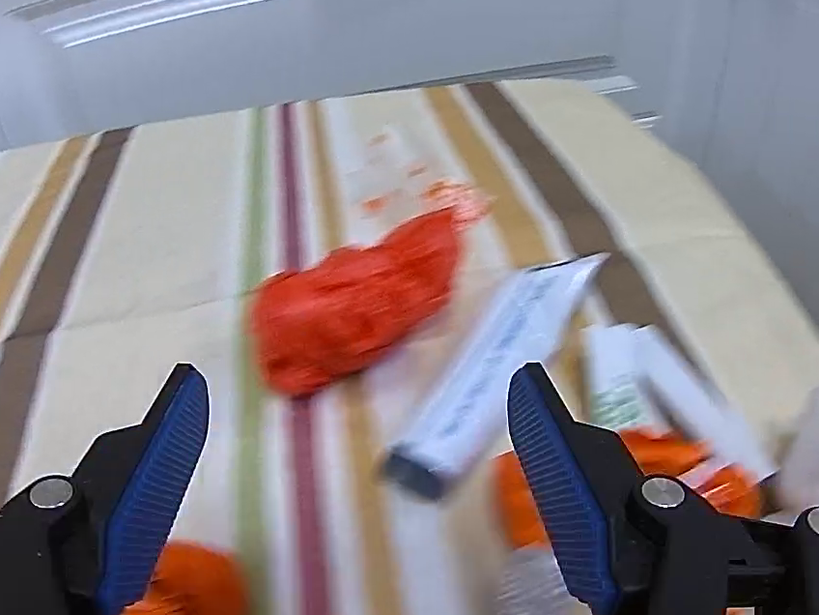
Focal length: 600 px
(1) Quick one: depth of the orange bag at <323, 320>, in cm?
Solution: About 21.1 cm.
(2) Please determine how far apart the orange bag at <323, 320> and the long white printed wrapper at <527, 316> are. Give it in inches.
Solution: It comes to 3.2 in.
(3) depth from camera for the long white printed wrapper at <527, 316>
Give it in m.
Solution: 0.227 m.
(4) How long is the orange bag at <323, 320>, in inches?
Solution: Maybe 3.3 in.
